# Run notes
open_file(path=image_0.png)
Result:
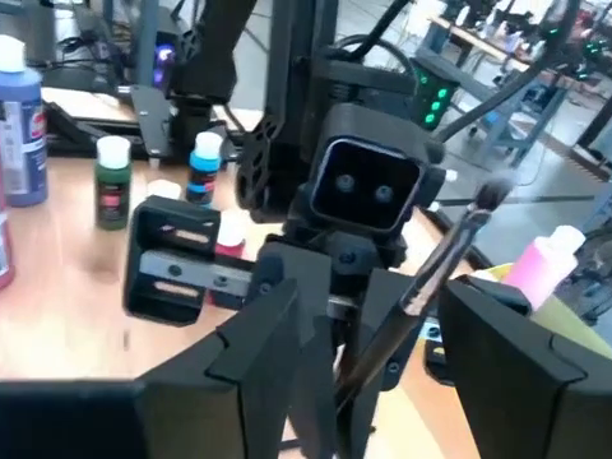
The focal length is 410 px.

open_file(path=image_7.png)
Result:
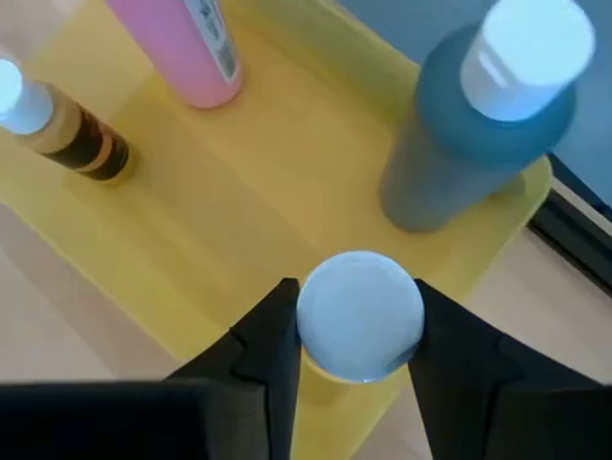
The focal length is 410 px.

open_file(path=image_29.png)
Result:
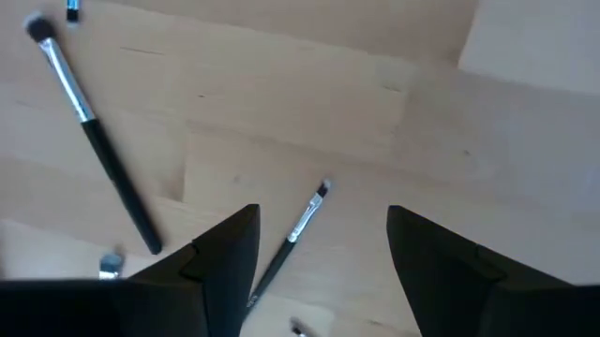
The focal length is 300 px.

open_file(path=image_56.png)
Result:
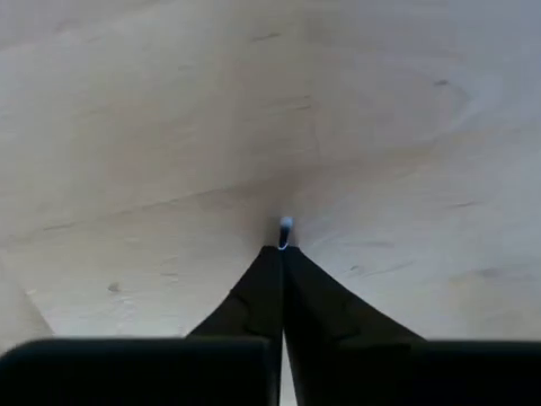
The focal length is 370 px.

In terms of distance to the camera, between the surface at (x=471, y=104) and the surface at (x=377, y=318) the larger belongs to the surface at (x=471, y=104).
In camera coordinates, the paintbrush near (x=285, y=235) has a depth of 0.3 feet.
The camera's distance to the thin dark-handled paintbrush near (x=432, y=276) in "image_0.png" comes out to 0.3 feet.
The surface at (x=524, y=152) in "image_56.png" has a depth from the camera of 0.3 feet.
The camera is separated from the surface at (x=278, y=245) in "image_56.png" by 0.3 feet.
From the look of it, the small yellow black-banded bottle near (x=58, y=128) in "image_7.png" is 0.7 feet from the camera.
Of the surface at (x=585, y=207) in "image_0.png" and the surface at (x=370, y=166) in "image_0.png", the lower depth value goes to the surface at (x=370, y=166) in "image_0.png".
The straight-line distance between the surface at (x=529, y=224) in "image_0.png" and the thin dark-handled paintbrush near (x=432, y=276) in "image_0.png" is 10.3 feet.
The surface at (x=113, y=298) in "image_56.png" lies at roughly 0.4 feet from the camera.
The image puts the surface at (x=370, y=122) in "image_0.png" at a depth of 0.6 feet.
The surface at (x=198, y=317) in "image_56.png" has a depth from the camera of 0.4 feet.
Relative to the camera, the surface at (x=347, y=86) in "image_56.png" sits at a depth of 0.3 feet.
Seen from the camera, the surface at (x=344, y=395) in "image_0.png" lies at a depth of 0.4 feet.
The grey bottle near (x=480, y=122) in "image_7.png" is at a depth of 0.4 feet.
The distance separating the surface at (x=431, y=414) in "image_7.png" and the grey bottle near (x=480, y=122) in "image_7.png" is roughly 0.3 feet.
